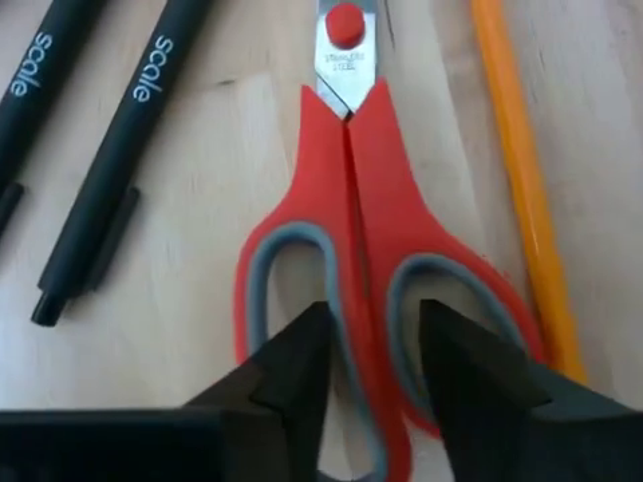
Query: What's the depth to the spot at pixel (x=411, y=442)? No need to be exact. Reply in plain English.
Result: About 96 mm from the camera.
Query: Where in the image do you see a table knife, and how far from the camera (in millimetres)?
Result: I can't find the table knife in this picture.
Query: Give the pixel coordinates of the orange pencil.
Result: (x=523, y=188)
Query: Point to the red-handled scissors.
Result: (x=361, y=268)
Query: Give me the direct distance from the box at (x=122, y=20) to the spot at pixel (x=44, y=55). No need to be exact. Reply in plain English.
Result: I'd need a view that shows the box, and this one doesn't.
